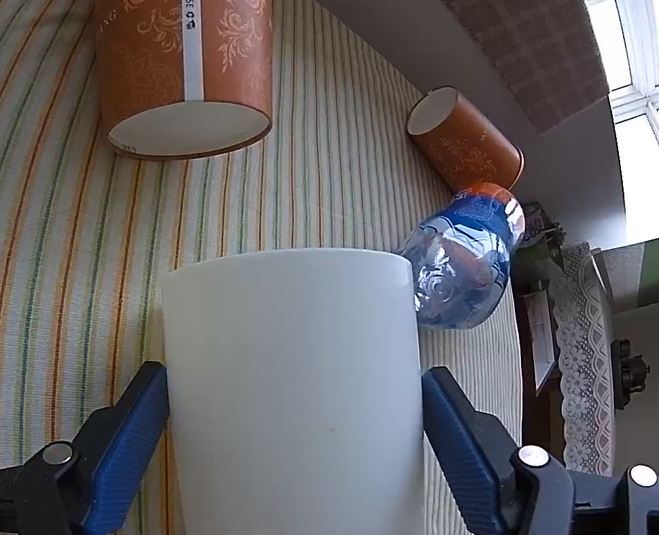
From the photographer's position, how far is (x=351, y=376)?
8.6 centimetres

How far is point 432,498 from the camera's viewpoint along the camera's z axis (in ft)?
0.76

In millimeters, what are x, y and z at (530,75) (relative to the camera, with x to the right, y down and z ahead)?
(227, -209, 392)

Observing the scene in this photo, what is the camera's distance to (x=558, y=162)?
1.943 feet

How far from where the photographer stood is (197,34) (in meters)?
0.09

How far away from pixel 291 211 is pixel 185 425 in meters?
0.11

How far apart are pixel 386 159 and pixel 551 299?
38.05 inches

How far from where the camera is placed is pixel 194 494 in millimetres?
89

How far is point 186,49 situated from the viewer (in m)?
0.09

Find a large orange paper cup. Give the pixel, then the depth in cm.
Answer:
(185,16), 9.0 cm

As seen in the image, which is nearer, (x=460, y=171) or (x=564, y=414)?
(x=460, y=171)

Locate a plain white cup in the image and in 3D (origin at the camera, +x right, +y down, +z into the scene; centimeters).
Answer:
(296,430), at (-0.6, 3.3, 8.1)

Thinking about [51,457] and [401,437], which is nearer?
[51,457]

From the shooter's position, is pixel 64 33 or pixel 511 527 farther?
pixel 64 33

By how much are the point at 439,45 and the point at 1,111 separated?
37.6 cm

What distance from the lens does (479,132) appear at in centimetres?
28.6

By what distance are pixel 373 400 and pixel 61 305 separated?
0.09m

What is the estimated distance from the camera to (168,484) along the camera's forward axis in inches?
4.42

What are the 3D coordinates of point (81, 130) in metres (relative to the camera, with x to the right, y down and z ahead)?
(-0.079, -0.044, 0.113)
